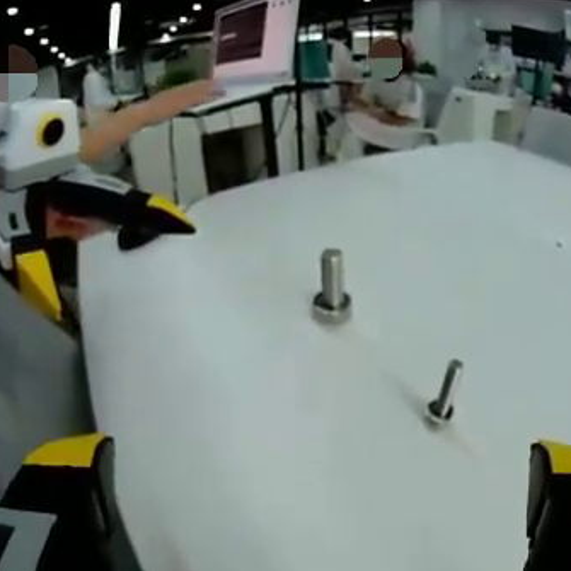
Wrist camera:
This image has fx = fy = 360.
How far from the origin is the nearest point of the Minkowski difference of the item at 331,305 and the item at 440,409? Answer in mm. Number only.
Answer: 119
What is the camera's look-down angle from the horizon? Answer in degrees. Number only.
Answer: 35
